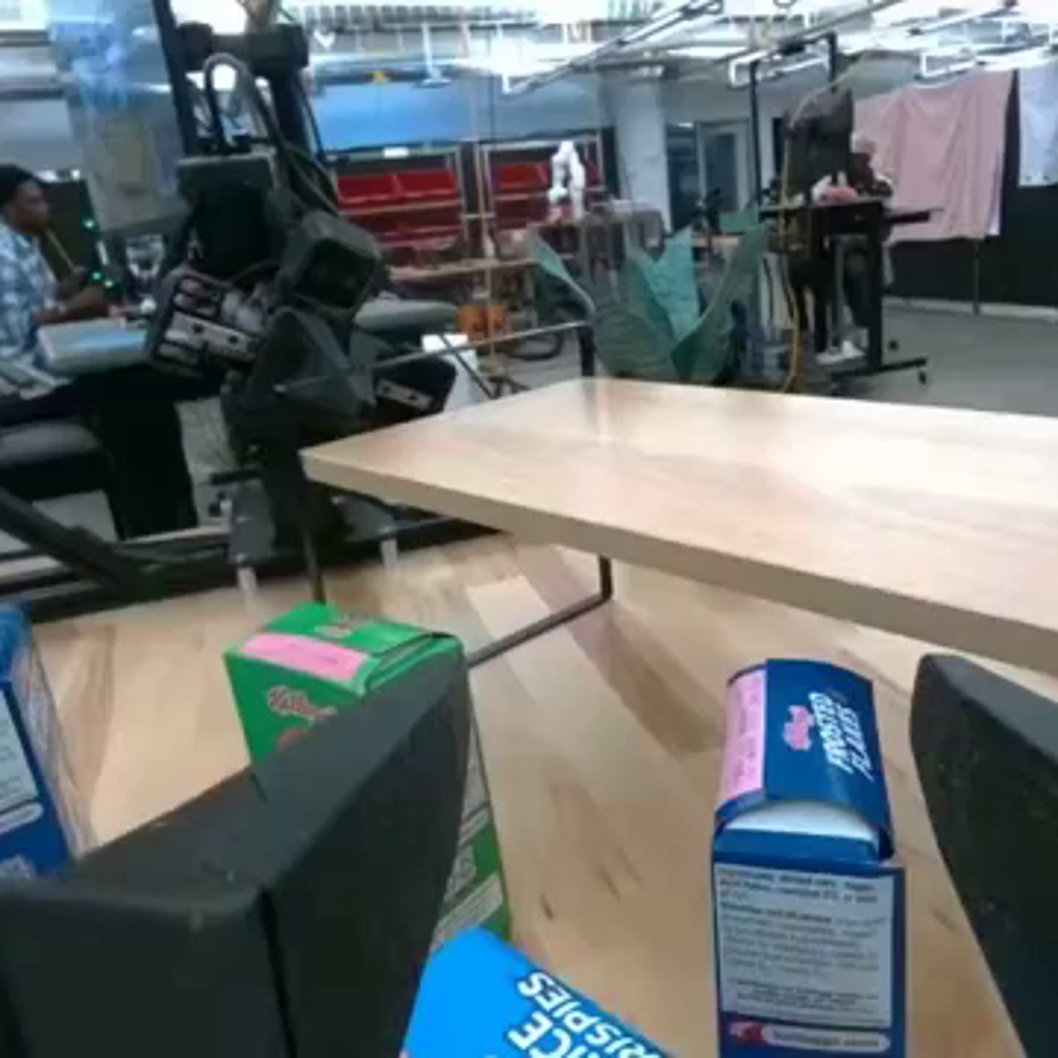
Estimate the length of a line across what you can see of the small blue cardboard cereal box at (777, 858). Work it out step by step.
Actual size ≈ 3.8 cm
Edge pixels: (712, 858), (891, 858)
Size in pixels = 891 - 712 = 179 px
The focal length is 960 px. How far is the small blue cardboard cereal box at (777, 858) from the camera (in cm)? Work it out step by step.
Distance = focal length * actual size / size in pixels = 960 * 3.8 / 179 = 20.4 cm
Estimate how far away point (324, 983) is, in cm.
6.5
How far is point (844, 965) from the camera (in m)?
0.214
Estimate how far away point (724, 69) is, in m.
4.014
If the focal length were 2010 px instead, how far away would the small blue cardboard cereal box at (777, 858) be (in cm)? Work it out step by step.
Distance = focal length * actual size / size in pixels = 2010 * 3.8 / 179 = 42.7 cm
